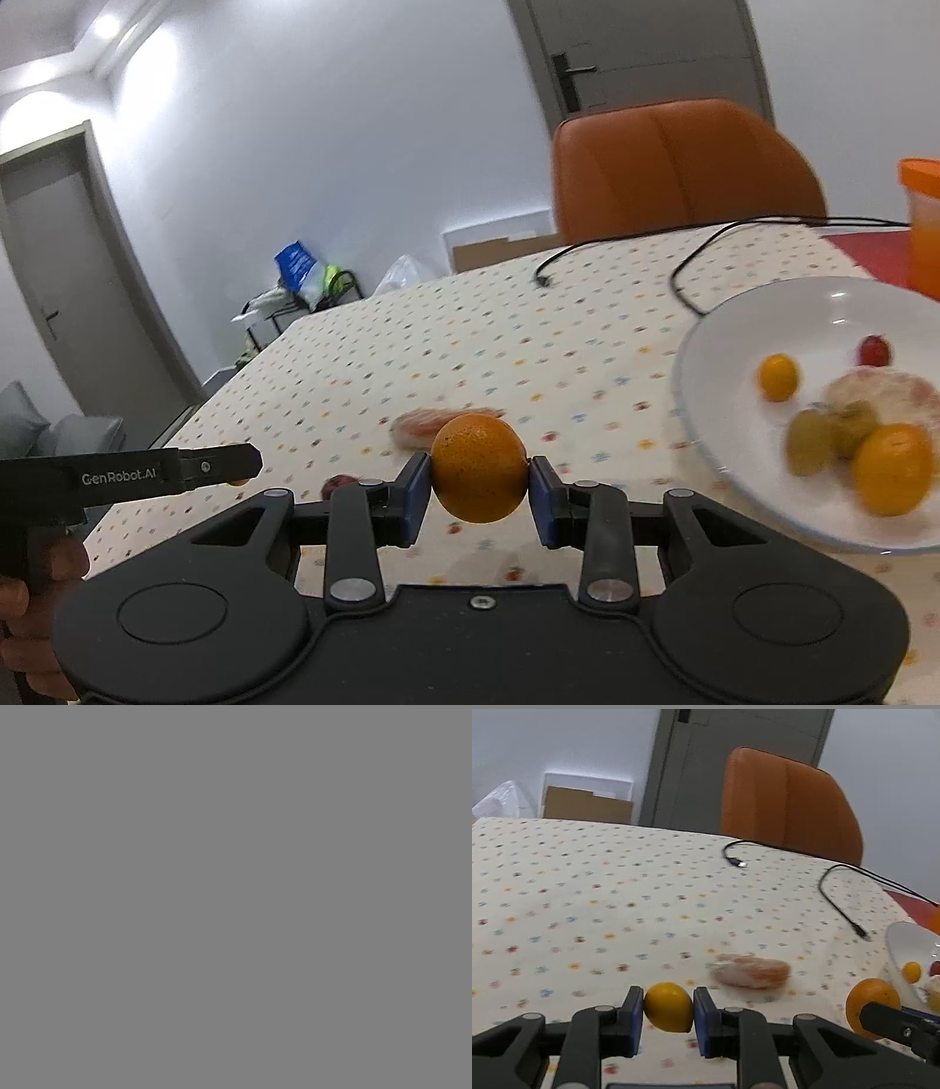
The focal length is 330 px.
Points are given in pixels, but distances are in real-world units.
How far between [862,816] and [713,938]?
4.384 feet

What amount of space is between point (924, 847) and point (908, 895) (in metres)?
0.563

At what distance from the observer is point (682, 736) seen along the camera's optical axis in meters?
1.523

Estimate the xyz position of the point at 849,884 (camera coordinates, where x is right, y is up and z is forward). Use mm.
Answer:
(252, 27, 543)

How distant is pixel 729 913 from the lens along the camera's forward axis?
357mm

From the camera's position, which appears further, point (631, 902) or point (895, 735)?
point (895, 735)

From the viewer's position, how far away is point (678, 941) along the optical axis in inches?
11.62

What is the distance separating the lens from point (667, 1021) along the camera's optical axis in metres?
0.133

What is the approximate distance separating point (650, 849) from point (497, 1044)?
0.394 metres

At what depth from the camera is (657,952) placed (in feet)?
0.902

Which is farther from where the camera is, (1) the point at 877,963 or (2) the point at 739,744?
(2) the point at 739,744

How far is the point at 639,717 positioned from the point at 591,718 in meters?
0.235

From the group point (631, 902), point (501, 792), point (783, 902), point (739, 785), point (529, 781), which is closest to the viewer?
point (631, 902)

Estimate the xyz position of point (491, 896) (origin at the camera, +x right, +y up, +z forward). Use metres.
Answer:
(-0.207, 0.004, 0.274)

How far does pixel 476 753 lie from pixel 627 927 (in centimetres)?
169.9

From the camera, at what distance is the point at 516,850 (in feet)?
1.185

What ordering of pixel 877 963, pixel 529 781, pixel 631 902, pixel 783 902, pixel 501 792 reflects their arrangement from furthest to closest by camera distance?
pixel 529 781 → pixel 501 792 → pixel 783 902 → pixel 877 963 → pixel 631 902

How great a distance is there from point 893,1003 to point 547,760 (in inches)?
68.15

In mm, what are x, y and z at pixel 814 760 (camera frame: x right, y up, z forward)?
(630, 784, 1699)

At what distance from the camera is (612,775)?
157.1cm

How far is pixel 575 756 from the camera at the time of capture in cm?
147.0

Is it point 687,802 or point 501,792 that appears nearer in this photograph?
point 501,792

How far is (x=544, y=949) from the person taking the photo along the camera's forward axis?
23.9cm
